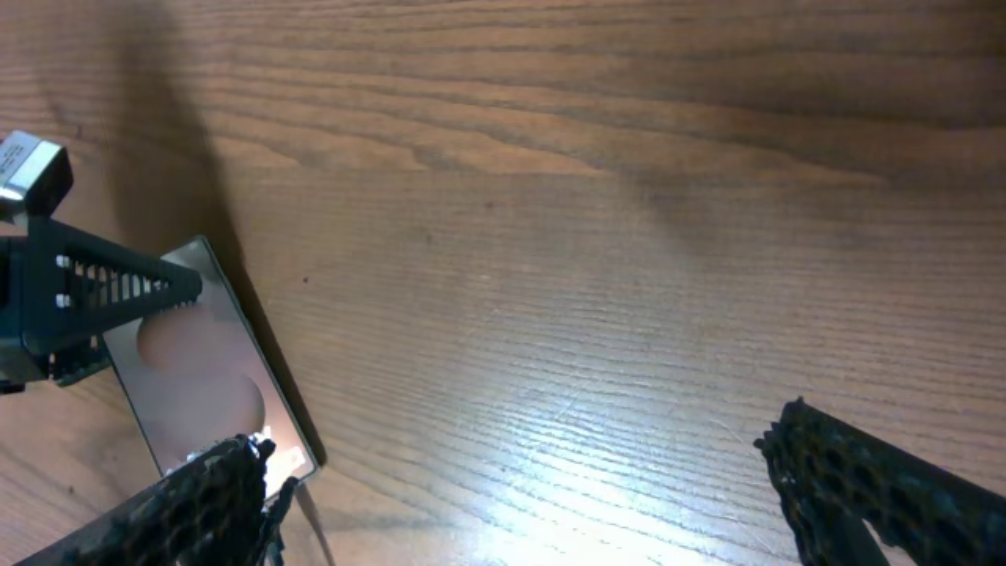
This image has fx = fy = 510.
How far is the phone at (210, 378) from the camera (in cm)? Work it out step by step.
Real size ≈ 8.1 cm
Edge pixels: (135, 415), (261, 353)
Size in pixels = √((261 − 135)² + (415 − 353)²) = 140 px
Distance from the camera = focal length × real size / size in pixels = 510 × 8.1 / 140 = 29.5 cm
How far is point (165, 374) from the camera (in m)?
0.297
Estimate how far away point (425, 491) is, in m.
0.266
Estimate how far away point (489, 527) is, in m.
0.251
